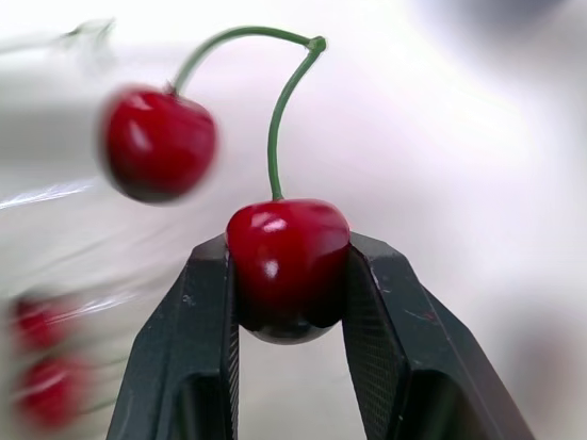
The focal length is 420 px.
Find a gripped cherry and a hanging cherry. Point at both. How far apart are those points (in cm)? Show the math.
Gripped cherry: at (288, 263), depth ≈ 7.9 cm
Hanging cherry: at (159, 143), depth ≈ 9.7 cm
Gap in the image plane ≈ 3.8 cm
Depth gap = 9.7 - 7.9 = 1.8 cm
Distance = √(gap in the image plane² + depth gap²) = √(3.8² + 1.8²) = 4.2 cm
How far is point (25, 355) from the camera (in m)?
0.199
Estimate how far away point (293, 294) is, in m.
0.079
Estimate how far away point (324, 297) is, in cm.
8.2
